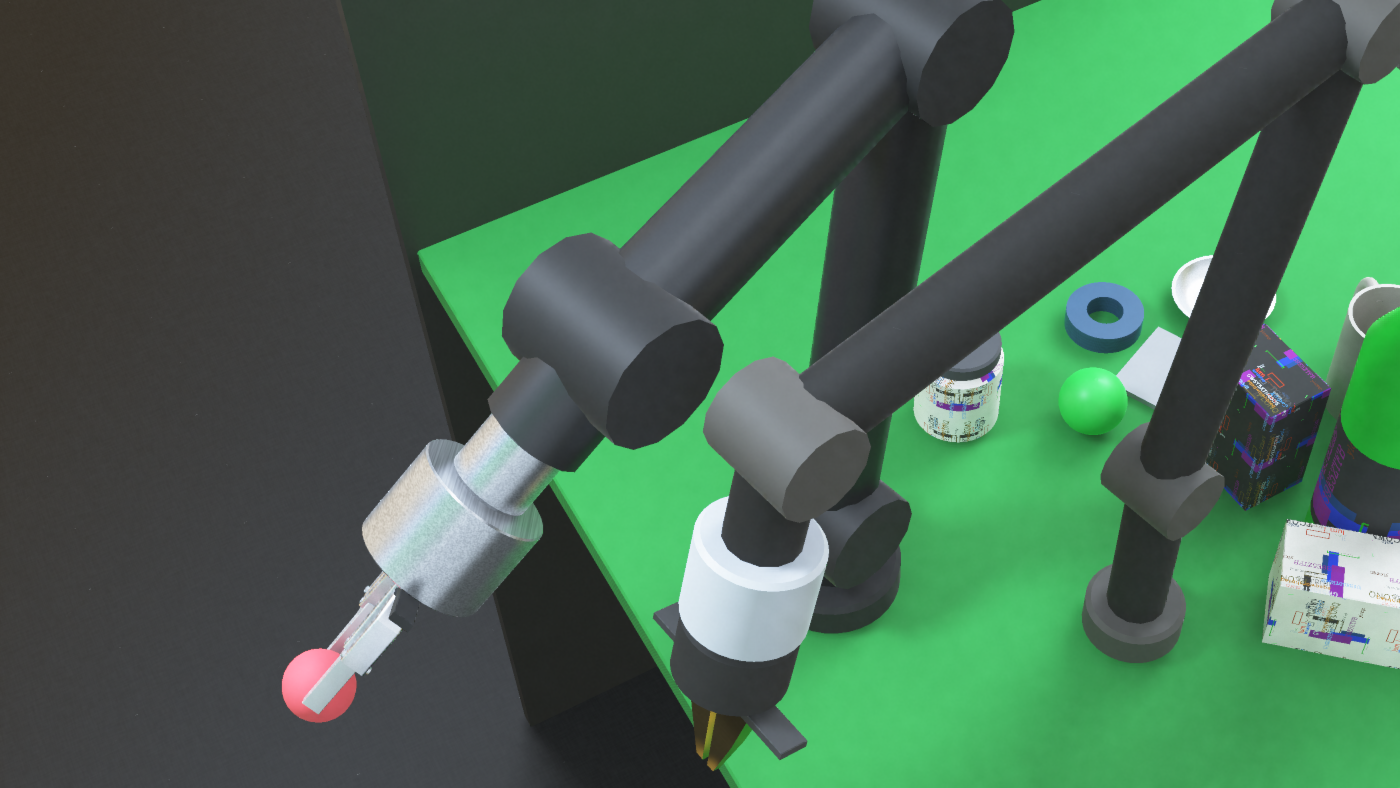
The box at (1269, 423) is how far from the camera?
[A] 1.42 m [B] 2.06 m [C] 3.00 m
[A] 1.42 m
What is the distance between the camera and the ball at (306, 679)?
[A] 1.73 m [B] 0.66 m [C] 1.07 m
[C] 1.07 m
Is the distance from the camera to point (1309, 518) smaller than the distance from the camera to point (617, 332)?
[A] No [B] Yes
[A] No
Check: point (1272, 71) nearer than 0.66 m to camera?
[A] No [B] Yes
[A] No
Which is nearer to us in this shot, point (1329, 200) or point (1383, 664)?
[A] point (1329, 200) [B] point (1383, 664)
[B] point (1383, 664)
